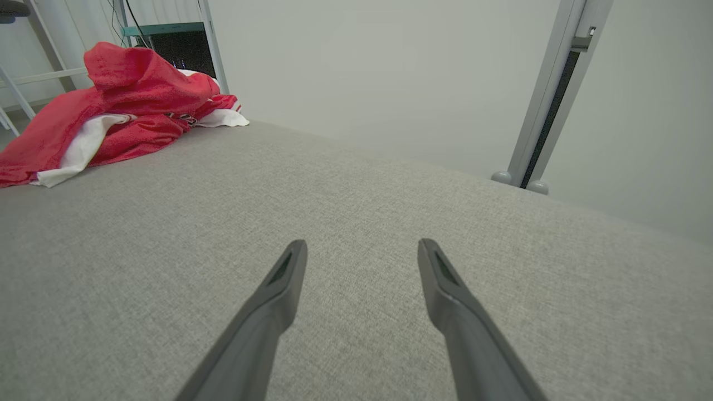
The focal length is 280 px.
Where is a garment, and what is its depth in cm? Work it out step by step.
Location: (142, 89)
Endpoints: (95, 45), (122, 160)
Span in the image = √((122 − 95)² + (160 − 45)²) = 118 px
Physical span ≈ 12.5 cm
Distance = focal length × physical span ÷ span in the image = 280 × 12.5 ÷ 118 = 29.7 cm
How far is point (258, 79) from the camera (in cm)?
87.9
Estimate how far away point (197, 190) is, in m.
0.254
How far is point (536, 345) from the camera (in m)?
0.126
